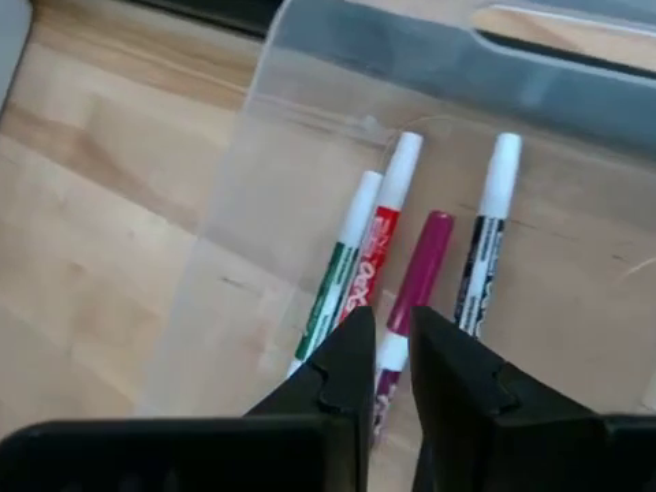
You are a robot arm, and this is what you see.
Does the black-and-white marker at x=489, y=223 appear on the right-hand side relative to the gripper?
yes
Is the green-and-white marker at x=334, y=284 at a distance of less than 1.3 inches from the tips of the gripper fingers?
no
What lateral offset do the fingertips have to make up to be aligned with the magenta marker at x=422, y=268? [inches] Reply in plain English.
My estimate is 0.5 inches to the right.
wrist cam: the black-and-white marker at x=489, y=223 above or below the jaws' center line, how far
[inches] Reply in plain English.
Shift 0.3 inches up to line up.
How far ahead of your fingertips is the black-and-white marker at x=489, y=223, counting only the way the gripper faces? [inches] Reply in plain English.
Still 2.1 inches.
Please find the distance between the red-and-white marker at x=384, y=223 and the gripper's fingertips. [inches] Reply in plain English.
Something like 2.5 inches.
